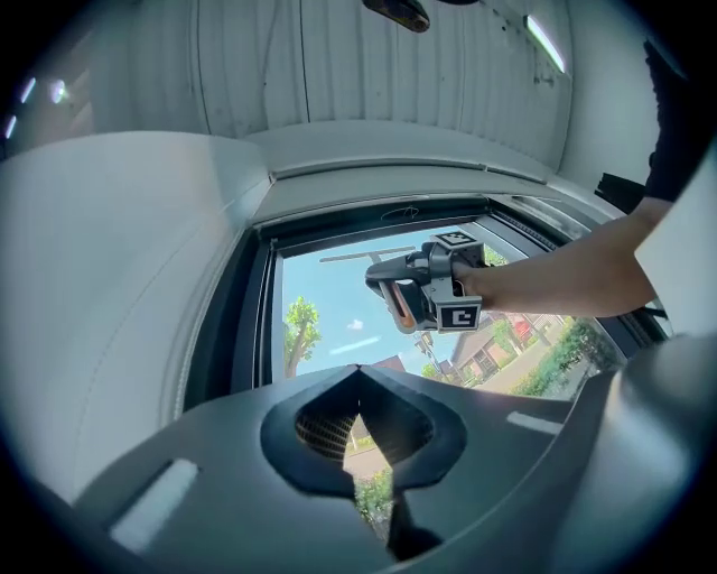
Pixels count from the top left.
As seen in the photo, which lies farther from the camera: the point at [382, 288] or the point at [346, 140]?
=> the point at [346, 140]
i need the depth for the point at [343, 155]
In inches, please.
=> roughly 35.2 in
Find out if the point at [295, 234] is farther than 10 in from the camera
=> yes
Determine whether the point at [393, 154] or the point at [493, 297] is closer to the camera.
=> the point at [493, 297]
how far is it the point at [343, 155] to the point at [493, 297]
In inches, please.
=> roughly 43.6 in
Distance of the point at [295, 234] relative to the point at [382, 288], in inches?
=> roughly 10.3 in
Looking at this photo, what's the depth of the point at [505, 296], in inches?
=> roughly 6.9 in
